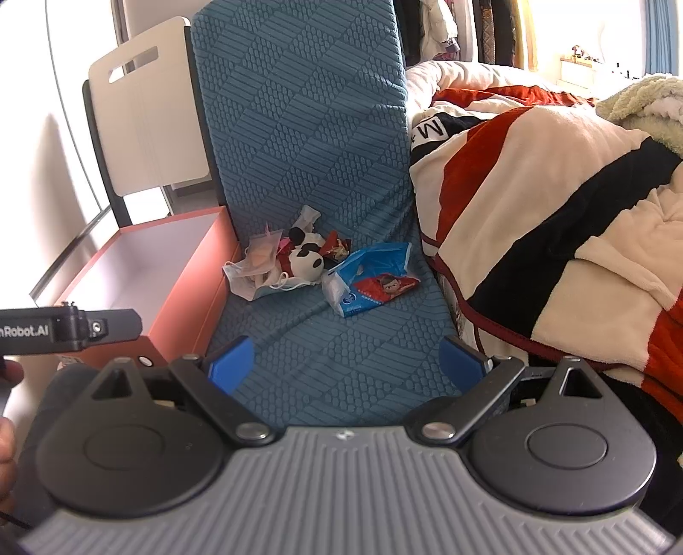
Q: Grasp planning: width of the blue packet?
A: 9.1 centimeters.
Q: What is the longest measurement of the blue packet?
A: 14.0 centimeters.
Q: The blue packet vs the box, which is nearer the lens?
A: The blue packet.
